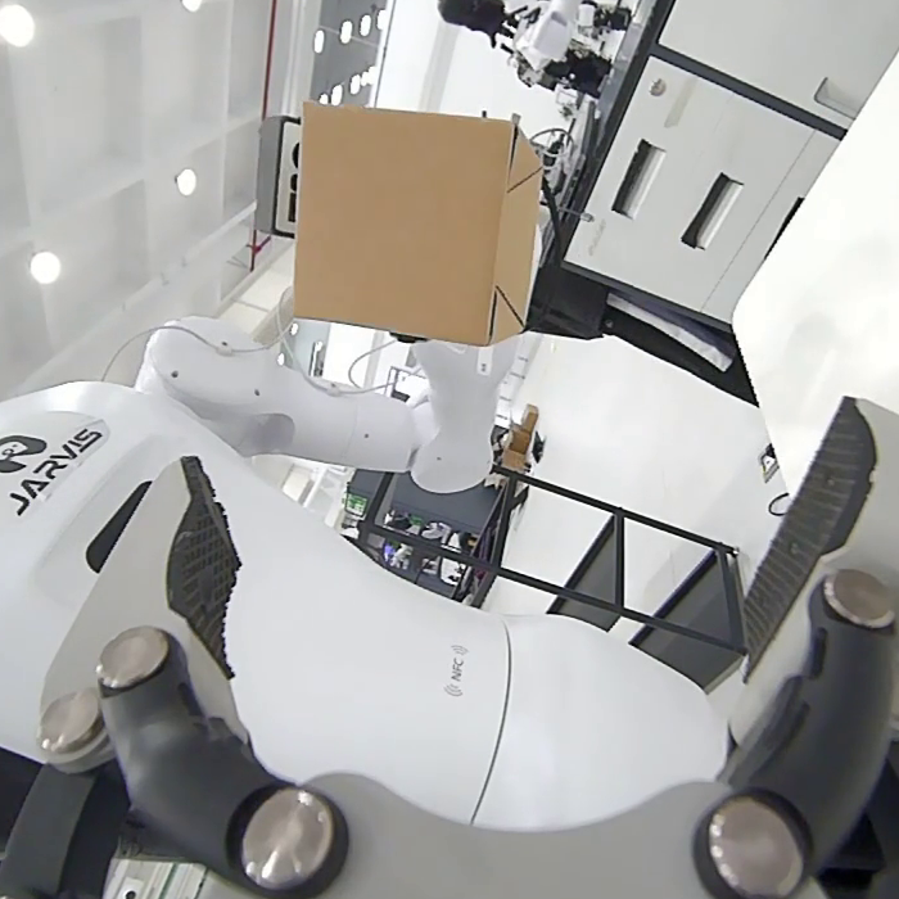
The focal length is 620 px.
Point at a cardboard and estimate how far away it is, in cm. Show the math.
Position in the image: (414, 207)
Edge pixels: (406, 333), (425, 113)
Span in the image = √((425 - 406)² + (333 - 113)²) = 221 px
Physical span ≈ 7.9 cm
Distance from the camera = focal length × physical span / span in the image = 620 × 7.9 / 221 = 22.2 cm
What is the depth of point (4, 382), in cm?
456.6
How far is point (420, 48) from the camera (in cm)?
628.4
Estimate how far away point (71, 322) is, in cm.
499.5
